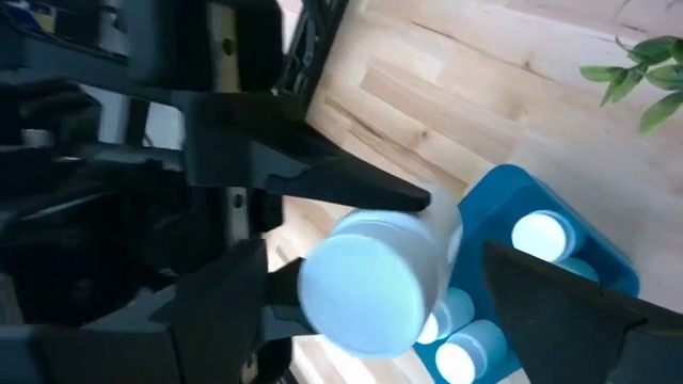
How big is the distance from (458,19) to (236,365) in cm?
38.6

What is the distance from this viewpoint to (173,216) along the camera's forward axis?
0.129 metres

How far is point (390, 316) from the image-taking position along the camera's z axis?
86mm

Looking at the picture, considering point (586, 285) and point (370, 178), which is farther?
point (370, 178)

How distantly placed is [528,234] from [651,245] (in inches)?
3.84

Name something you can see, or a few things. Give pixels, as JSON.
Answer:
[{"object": "teal-blue basket", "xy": [593, 248]}]

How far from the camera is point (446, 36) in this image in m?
0.370

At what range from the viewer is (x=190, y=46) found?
115 mm

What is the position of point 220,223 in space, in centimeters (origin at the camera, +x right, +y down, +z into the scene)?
(-5.0, 1.1, 14.0)

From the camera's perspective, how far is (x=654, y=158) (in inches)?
10.05

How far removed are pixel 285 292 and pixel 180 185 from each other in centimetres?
5.8

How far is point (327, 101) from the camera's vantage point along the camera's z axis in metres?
0.502

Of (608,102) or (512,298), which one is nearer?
(512,298)

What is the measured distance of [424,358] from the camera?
0.319 meters

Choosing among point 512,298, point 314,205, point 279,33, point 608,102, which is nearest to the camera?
point 512,298

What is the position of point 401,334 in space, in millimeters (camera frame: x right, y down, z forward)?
(14, 34, 86)

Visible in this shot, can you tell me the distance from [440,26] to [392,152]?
0.484 feet

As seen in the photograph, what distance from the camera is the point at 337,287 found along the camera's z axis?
3.59 inches
